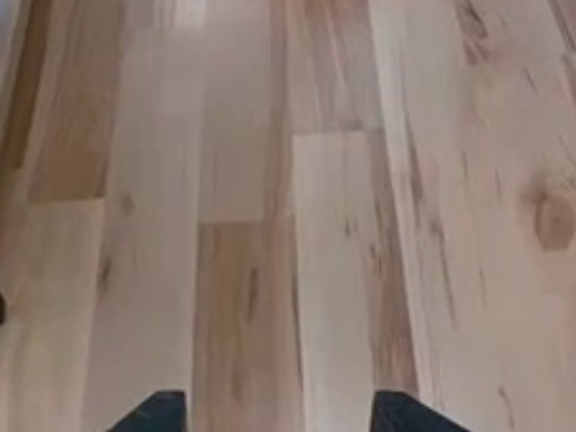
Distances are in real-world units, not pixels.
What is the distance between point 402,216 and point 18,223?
6.89 inches

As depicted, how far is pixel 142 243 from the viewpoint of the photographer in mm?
363

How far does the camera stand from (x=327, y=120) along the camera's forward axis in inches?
15.89

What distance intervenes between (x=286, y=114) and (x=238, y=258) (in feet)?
0.28

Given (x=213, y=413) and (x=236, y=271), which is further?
(x=236, y=271)

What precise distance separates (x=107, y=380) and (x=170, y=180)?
0.10m

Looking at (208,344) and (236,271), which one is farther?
(236,271)

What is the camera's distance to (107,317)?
341 millimetres

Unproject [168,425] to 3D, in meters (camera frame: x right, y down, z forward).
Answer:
(-0.014, 0.024, 0.091)

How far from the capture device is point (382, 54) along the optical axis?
1.406 ft

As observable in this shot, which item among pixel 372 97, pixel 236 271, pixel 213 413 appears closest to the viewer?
pixel 213 413

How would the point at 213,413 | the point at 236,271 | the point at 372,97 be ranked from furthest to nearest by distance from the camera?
the point at 372,97 > the point at 236,271 > the point at 213,413

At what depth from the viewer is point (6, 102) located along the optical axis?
36.6cm

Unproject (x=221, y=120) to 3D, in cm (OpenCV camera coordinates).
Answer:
(-3.4, -4.6, 40.7)

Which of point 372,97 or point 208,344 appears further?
point 372,97

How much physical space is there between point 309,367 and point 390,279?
0.05 meters

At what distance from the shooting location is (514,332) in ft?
1.07

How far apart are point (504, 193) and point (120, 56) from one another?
211mm

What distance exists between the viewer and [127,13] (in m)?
0.46

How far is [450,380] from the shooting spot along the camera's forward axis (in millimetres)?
316

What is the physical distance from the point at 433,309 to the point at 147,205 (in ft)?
0.45

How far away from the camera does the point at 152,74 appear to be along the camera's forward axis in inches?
16.94

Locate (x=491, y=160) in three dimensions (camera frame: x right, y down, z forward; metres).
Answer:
(0.090, -0.024, 0.382)
